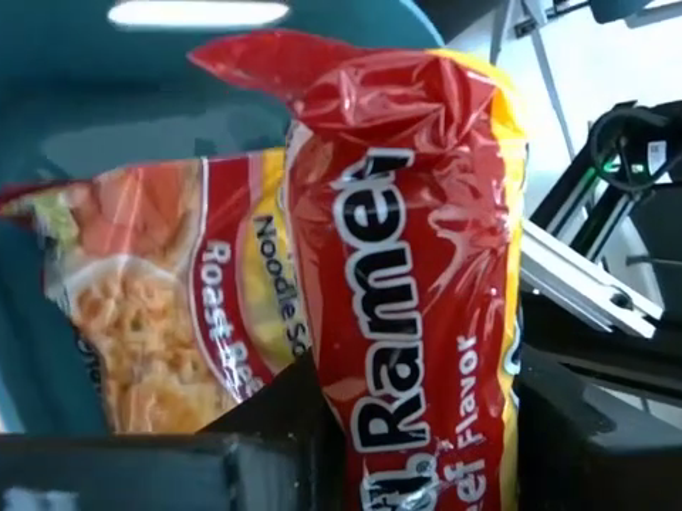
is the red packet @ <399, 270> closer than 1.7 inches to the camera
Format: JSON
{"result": false}
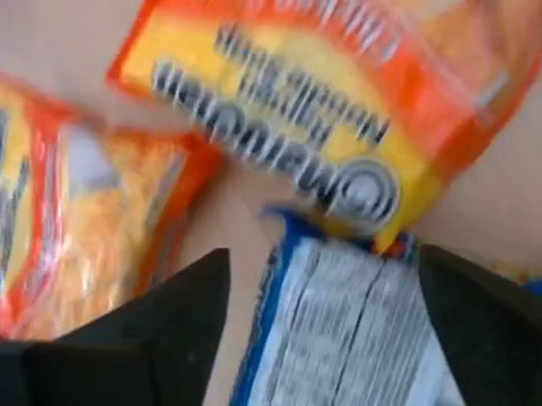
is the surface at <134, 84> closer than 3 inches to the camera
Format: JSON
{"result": false}
